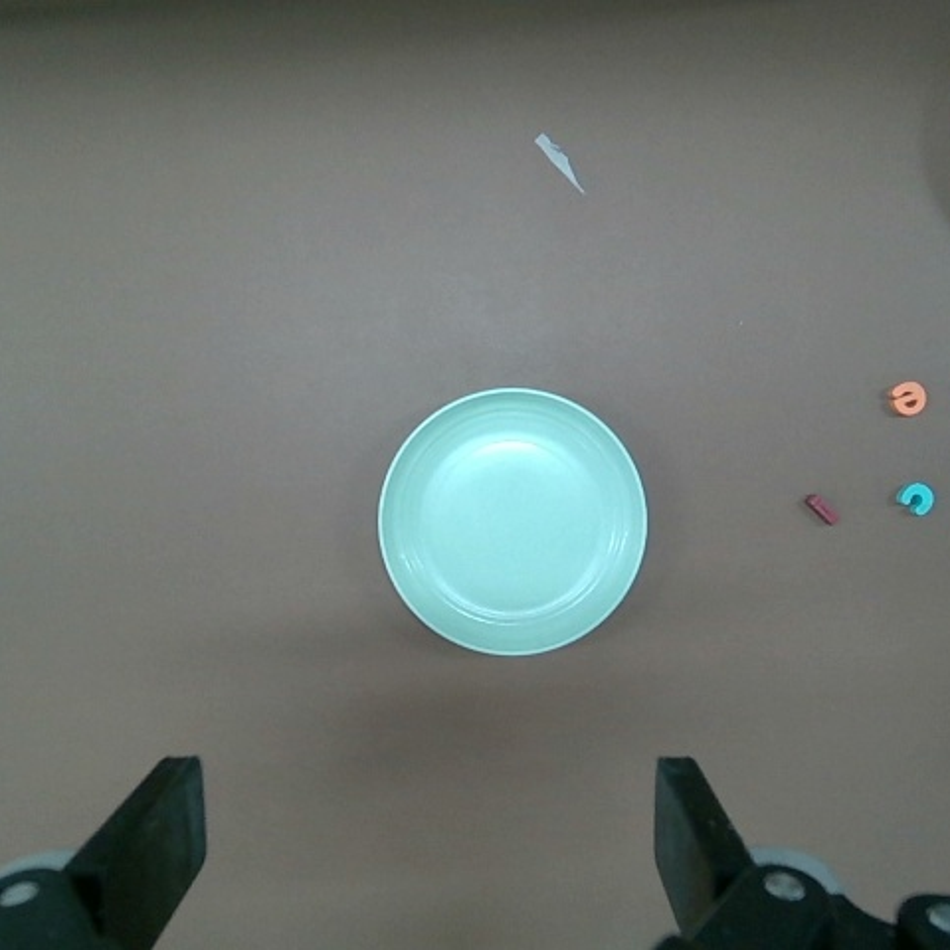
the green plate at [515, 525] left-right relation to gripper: right
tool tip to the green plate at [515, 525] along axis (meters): 0.421
